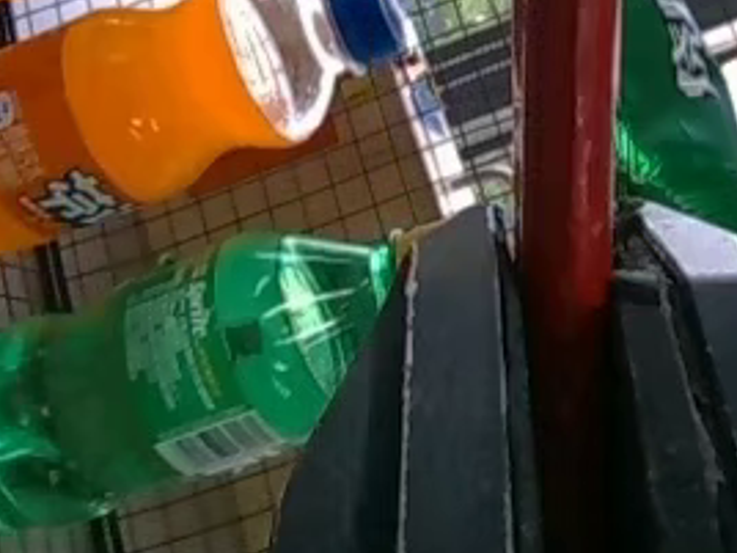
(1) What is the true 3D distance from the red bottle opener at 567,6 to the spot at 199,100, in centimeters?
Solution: 28 cm
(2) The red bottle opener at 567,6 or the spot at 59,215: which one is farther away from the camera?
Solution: the spot at 59,215
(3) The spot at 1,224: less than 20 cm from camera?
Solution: no
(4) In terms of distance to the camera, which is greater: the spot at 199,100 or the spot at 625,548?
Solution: the spot at 199,100
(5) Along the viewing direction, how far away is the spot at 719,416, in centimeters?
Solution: 7 cm
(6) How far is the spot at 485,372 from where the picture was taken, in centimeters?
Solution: 7 cm
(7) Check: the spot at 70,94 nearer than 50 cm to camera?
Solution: yes
